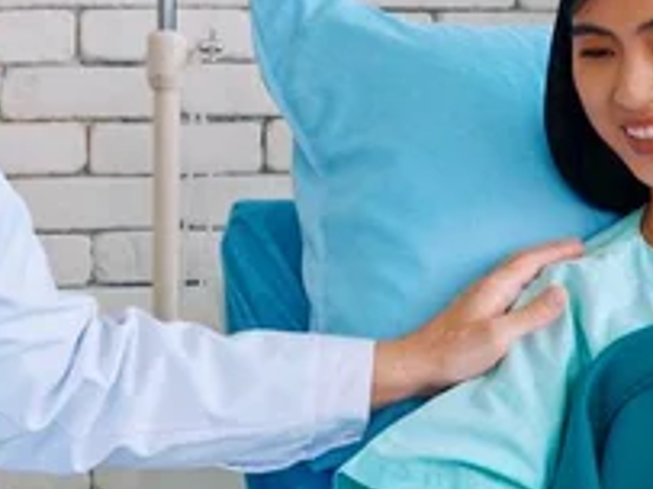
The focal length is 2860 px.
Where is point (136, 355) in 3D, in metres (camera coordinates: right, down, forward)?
(-0.16, 0.09, 2.37)

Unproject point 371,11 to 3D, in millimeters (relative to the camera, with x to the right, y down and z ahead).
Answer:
(42, -219, 2691)

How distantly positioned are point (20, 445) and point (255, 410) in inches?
7.7

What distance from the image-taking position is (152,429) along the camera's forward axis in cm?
235

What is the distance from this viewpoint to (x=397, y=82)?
2.62 meters

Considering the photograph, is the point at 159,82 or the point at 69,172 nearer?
the point at 159,82

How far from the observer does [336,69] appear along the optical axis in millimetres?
2657

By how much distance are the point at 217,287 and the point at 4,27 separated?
2.25 feet

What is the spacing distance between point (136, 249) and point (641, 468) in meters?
1.50

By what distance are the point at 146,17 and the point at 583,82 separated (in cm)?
130

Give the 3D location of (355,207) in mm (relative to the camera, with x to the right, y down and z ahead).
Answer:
(26, -33, 2574)

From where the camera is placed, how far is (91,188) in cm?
367

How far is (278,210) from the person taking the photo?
108 inches

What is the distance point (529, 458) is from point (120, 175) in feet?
4.77

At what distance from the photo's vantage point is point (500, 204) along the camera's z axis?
2.57 metres

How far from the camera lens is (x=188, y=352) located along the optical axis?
2.37 metres

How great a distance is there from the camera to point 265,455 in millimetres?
2407

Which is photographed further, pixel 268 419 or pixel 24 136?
pixel 24 136

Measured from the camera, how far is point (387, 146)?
259 centimetres

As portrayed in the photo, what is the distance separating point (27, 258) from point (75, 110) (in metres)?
1.36

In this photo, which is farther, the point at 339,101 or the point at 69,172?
the point at 69,172
